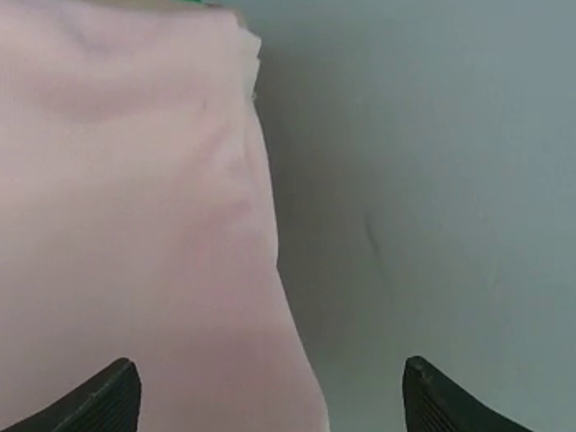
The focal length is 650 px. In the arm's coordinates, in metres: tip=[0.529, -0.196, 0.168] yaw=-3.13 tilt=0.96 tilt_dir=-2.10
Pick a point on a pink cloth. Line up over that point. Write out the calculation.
Pink cloth: pixel (15, 192)
Where the gripper would land: (157, 338)
Error right in the image ≈ -0.037 m
Error up in the image ≈ 0.043 m
Image right, in the arm's axes = (cos(yaw), sin(yaw)) = (cos(-3.13), sin(-3.13)) = (-1.000, -0.012)
Image up, in the arm's axes = (-sin(yaw), cos(yaw)) = (0.012, -1.000)
Move = error right × image right + error up × image up = -0.037 × (-1.000, -0.012) + 0.043 × (0.012, -1.000) = (0.038, -0.043) m
Goal = tip + move = (0.529, -0.196) + (0.038, -0.043) = (0.567, -0.239) m
Distance to move = √(0.038² + (-0.043)²) = 0.057 m
Lined up before the move (within 0.02 m)? 0.057 ≥ 0.02, so no
